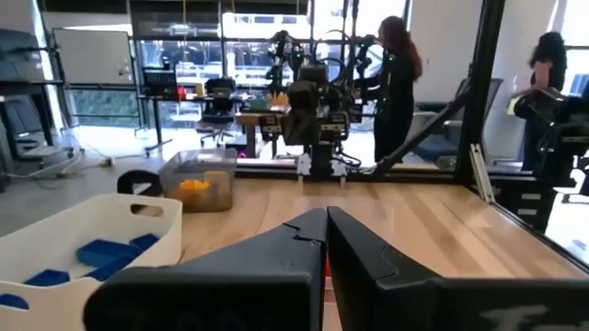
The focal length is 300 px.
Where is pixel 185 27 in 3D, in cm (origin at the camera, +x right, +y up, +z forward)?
(-151.3, 190.7, 399.4)

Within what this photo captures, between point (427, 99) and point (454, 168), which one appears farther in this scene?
point (427, 99)

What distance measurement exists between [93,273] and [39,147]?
14.670ft

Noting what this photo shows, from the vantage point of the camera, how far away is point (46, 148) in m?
3.660

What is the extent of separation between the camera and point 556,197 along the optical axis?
2.477 ft

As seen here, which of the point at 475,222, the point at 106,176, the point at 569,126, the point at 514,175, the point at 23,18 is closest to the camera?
the point at 475,222

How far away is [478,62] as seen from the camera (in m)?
0.681

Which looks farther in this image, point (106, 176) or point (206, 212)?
point (106, 176)

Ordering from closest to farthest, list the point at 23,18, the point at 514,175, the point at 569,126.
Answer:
the point at 569,126, the point at 514,175, the point at 23,18

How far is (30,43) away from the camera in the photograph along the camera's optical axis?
3793 mm

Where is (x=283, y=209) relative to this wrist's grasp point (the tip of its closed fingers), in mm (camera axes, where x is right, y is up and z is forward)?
(-38, -64, 493)

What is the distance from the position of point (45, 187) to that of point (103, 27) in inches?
94.69

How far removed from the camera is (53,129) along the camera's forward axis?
12.895ft

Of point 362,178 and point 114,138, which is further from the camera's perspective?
point 114,138

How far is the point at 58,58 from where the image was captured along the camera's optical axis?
160.83 inches

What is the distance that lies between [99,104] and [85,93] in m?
0.251

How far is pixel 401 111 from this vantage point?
7.254ft

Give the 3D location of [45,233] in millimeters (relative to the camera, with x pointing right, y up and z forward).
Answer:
(-306, -80, 358)

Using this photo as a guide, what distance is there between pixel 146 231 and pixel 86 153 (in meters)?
4.190

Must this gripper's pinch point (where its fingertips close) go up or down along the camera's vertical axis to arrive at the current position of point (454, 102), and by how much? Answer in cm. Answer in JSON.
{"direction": "up", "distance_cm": 17.8}

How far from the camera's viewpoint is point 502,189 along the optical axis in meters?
0.759

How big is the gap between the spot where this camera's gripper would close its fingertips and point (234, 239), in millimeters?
408

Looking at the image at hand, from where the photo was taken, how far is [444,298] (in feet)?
0.113

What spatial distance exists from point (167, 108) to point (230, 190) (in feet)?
13.553

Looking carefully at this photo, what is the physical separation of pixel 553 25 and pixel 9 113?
643.4 cm

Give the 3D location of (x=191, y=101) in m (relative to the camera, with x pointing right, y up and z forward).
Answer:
(-1.403, 0.887, 3.949)

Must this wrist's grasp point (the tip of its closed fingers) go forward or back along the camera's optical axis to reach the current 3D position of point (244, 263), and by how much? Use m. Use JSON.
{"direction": "back", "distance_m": 0.050}
